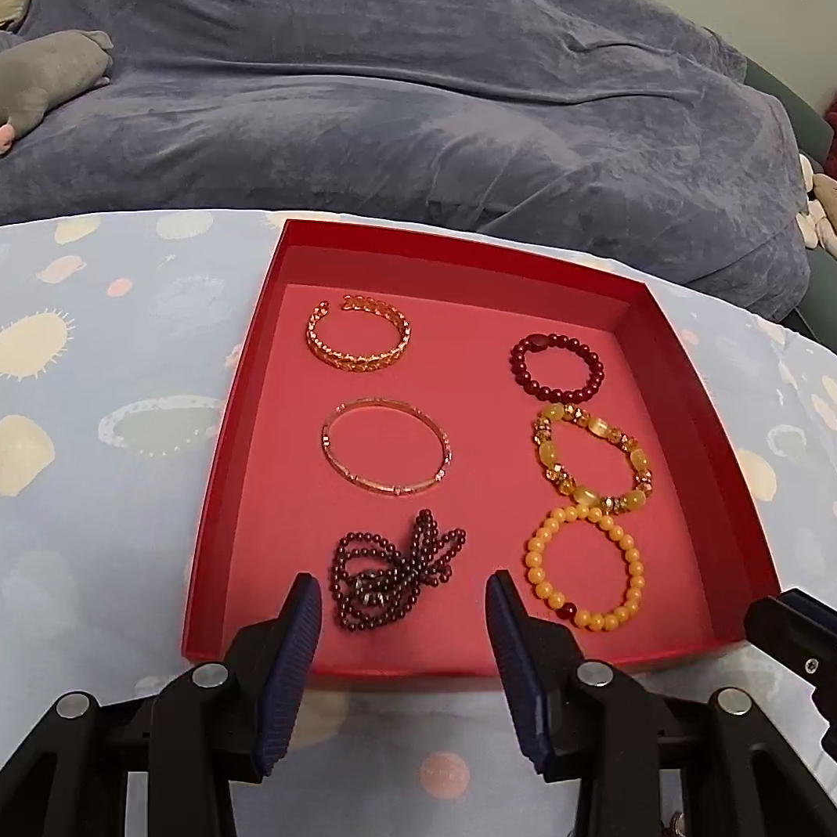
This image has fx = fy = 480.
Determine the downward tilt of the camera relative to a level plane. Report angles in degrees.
49 degrees
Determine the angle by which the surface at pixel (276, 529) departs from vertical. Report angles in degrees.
90 degrees
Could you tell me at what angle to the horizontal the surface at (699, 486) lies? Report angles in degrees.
89 degrees
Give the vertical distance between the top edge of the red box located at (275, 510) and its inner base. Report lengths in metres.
0.044 metres
